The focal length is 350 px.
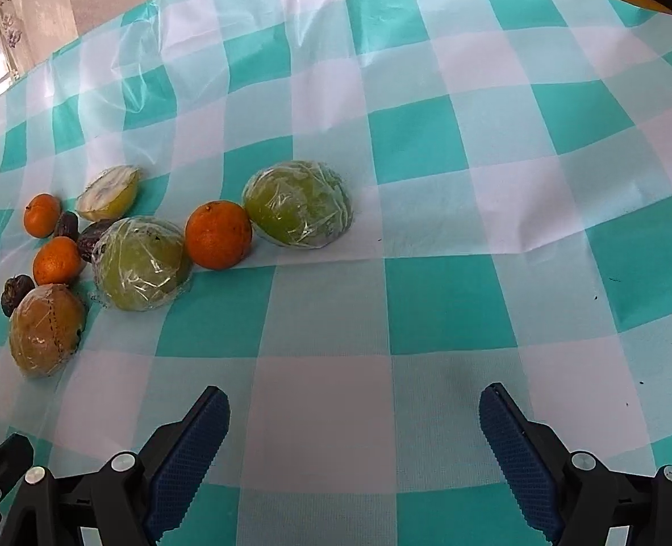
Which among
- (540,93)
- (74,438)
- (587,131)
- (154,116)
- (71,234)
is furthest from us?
(154,116)

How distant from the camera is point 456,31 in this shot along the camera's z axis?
20.3 cm

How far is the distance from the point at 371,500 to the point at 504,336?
0.292 feet

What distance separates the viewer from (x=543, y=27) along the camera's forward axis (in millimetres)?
180

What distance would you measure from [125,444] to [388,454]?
0.116m

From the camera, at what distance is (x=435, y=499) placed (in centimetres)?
9.9

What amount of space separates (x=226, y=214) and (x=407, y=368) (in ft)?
0.388

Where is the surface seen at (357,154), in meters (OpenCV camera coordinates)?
(0.013, -0.077, 0.220)

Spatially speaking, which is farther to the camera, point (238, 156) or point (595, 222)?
point (238, 156)

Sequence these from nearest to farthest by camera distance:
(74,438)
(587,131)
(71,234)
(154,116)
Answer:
(74,438)
(587,131)
(71,234)
(154,116)

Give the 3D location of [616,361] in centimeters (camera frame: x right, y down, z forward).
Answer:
(12.8, 3.8, 11.8)

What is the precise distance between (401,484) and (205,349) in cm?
10.5

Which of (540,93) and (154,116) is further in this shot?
(154,116)

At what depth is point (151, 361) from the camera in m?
0.153

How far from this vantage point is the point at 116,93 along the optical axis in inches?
10.13

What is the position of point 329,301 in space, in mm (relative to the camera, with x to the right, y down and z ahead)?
(-3, 14, 164)

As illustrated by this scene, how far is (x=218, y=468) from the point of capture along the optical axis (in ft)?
0.376

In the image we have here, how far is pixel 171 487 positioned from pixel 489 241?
7.02 inches

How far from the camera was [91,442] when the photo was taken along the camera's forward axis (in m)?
0.123

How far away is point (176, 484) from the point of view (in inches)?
2.71

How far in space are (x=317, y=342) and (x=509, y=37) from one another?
24.8 centimetres

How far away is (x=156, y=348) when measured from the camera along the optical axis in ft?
0.517
